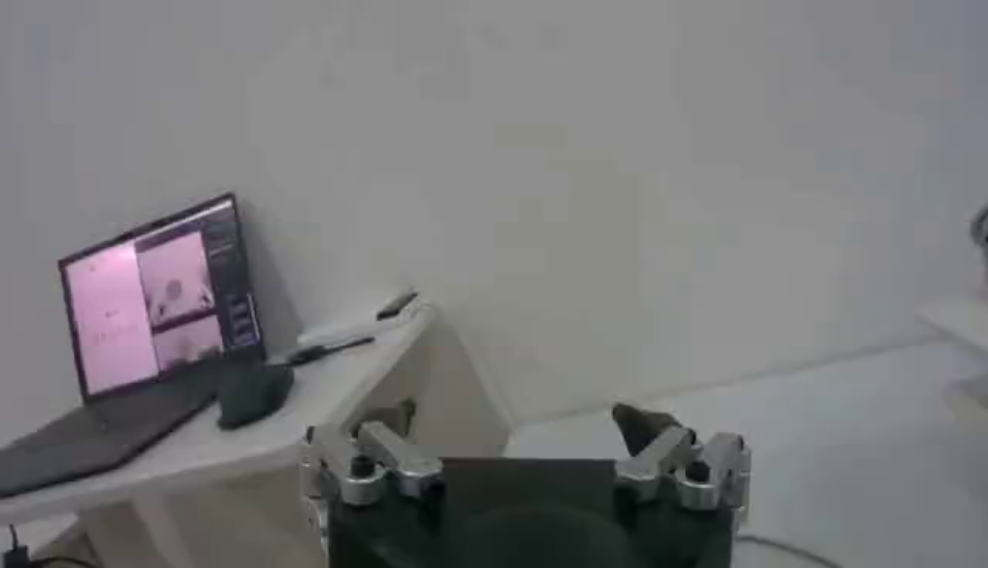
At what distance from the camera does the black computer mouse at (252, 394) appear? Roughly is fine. 503 millimetres
